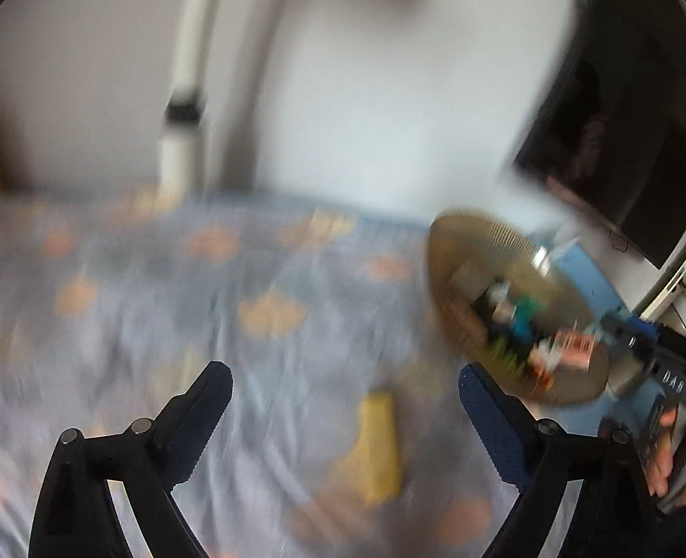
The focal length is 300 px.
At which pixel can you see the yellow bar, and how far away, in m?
[377,446], 0.178 m

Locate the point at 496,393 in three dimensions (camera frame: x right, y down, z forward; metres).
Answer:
(0.050, 0.037, 0.081)

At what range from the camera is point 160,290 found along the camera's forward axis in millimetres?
199

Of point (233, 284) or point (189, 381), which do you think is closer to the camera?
point (189, 381)

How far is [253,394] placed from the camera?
0.600 ft

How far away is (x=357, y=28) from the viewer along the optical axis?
222mm

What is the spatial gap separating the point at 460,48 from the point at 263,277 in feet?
1.101

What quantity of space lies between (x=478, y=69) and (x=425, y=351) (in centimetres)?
33.0

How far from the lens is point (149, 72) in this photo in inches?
8.03

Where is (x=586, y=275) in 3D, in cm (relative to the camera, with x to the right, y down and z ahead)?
(47.1, -0.8, 42.5)

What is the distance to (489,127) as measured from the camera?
0.323 metres

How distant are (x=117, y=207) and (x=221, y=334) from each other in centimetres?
17.0

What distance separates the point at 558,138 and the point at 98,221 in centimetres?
49.1

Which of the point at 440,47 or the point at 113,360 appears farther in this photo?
the point at 440,47

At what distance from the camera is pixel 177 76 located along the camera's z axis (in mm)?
170

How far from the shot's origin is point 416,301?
0.290 meters

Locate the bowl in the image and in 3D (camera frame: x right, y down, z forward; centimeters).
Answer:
(471, 244), at (16.3, -4.4, 34.9)

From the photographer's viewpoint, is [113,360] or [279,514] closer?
[279,514]

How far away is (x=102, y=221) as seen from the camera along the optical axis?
0.217 metres
